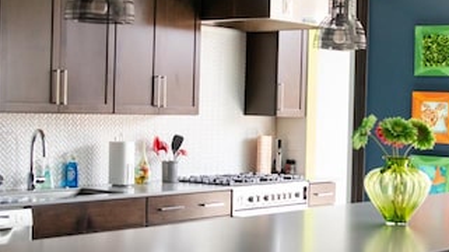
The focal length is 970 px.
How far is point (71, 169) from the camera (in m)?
6.27
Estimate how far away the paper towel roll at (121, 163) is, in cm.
637.9
